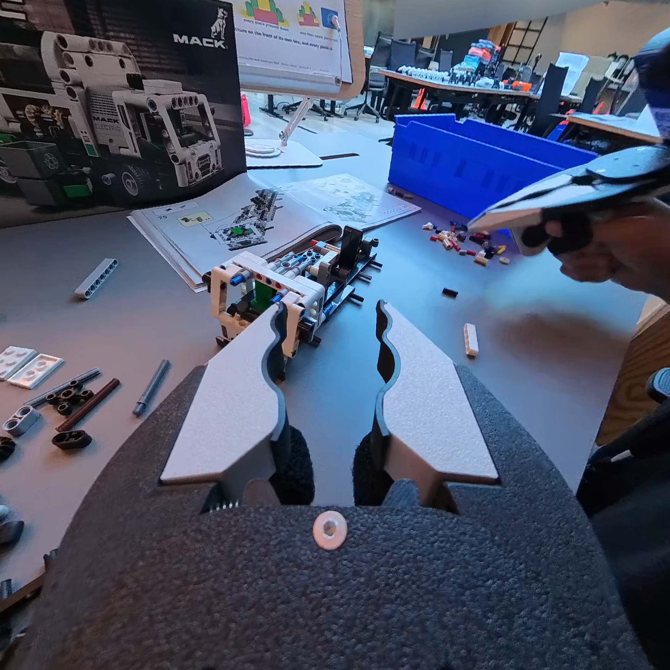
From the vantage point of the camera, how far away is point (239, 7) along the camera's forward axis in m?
0.384

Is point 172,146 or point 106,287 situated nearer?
point 106,287

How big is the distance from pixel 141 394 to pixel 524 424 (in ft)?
0.896

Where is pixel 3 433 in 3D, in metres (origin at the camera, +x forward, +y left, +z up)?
(0.161, 0.189, -0.056)

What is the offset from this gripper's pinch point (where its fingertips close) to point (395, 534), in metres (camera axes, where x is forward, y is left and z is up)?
(-0.103, -0.011, -0.049)

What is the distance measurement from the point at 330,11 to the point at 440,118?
0.259 metres

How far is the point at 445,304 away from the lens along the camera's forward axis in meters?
0.300

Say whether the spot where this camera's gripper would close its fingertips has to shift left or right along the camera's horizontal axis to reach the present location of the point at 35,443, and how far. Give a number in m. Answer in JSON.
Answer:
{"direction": "left", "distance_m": 0.170}

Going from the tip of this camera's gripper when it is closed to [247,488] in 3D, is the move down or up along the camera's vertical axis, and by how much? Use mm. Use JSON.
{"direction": "down", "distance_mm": 47}

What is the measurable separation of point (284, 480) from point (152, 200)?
38.0 cm

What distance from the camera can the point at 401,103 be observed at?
3.003 meters

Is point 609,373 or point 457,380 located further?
point 609,373

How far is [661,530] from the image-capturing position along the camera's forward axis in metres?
0.158

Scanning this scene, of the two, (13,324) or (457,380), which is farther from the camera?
(13,324)

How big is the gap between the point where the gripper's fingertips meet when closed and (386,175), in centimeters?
54.1

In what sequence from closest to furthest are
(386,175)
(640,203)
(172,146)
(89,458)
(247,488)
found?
1. (247,488)
2. (89,458)
3. (640,203)
4. (172,146)
5. (386,175)

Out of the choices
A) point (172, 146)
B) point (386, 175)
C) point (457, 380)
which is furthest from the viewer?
point (386, 175)

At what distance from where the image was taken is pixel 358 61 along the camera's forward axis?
0.485 metres

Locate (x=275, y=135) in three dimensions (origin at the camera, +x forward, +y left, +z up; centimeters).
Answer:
(342.8, 72.1, 242.8)

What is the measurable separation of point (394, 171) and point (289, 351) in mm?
487

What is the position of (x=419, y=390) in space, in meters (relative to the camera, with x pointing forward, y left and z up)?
(0.084, -0.025, -0.017)

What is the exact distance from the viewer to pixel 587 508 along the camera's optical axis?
0.651ft

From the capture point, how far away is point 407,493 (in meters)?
0.058

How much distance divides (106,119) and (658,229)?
532 mm

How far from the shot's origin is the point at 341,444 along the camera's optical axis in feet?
0.597

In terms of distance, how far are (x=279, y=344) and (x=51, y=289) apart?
265 millimetres

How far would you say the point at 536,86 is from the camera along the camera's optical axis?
3.919 meters
